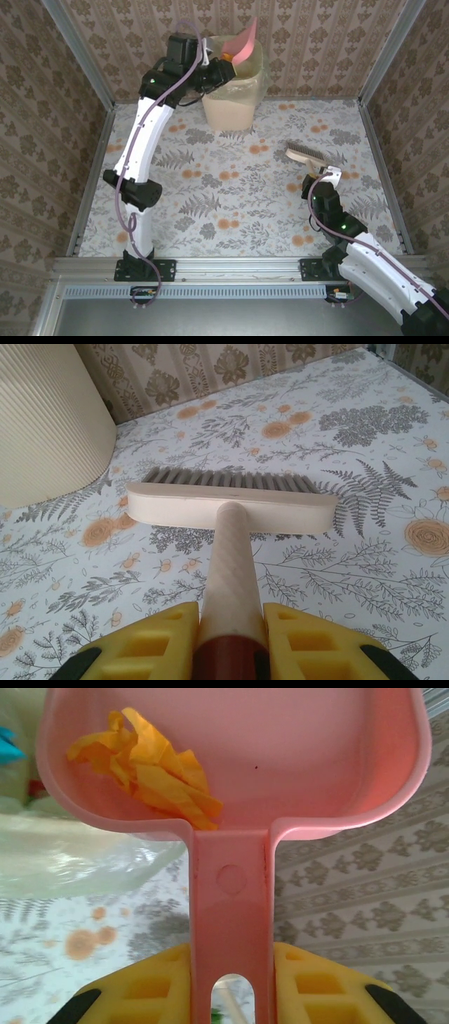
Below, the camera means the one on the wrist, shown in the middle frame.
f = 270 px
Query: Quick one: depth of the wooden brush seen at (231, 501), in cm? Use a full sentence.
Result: The estimated depth of the wooden brush seen at (231, 501) from the camera is 18.4 cm.
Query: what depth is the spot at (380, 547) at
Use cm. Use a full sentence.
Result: In this image, the depth of the spot at (380, 547) is roughly 24.9 cm.
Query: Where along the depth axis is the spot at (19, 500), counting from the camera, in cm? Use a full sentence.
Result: Measured from the camera, the spot at (19, 500) is 41.5 cm away.
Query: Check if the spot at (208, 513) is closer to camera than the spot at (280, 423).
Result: yep
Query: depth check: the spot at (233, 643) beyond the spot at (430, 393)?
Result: nope
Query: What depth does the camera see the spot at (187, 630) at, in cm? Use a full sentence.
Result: Along the camera's viewing axis, the spot at (187, 630) is 7.3 cm out.
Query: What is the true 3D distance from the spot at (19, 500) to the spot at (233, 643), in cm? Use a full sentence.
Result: Taking depth into account, the spot at (19, 500) and the spot at (233, 643) are 46.9 cm apart.
